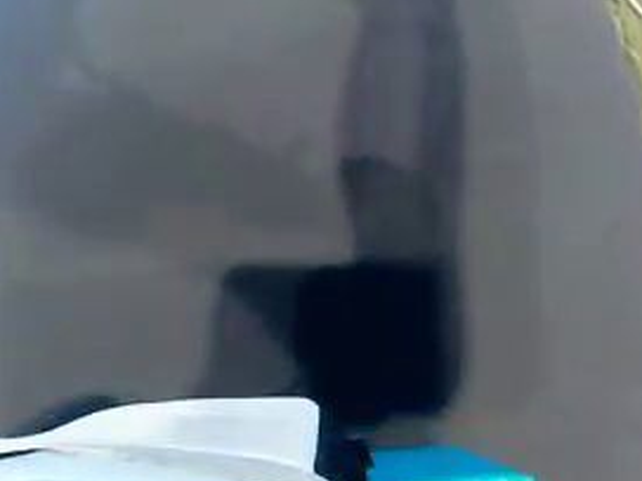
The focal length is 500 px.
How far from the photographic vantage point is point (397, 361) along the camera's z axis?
35.4 centimetres

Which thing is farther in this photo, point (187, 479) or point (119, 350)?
point (119, 350)

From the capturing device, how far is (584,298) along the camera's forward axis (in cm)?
37.0

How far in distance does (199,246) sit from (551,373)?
0.959ft

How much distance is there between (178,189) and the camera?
39.6 cm

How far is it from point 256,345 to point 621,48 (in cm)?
49.0

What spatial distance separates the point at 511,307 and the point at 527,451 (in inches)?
4.50

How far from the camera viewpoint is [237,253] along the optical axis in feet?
1.244

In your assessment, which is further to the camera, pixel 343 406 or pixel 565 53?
pixel 565 53

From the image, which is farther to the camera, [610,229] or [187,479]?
[610,229]

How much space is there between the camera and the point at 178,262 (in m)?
0.377

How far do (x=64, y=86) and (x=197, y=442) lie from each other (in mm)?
447

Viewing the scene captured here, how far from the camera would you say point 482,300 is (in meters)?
0.369

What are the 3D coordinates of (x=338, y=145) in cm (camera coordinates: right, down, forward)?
(1.3, -7.9, 40.8)

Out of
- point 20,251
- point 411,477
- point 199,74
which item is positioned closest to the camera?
point 411,477

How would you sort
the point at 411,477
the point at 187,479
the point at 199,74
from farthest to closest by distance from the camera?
1. the point at 199,74
2. the point at 411,477
3. the point at 187,479

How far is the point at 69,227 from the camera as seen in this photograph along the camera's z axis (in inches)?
15.31

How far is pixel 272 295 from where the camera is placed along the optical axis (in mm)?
369

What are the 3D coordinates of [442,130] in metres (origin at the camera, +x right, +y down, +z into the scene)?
(0.099, -0.097, 0.414)

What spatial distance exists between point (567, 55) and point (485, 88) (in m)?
0.115

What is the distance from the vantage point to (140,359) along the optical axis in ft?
1.165

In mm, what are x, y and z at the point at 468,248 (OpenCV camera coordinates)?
(115, 4, 381)

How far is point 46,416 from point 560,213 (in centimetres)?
45.8
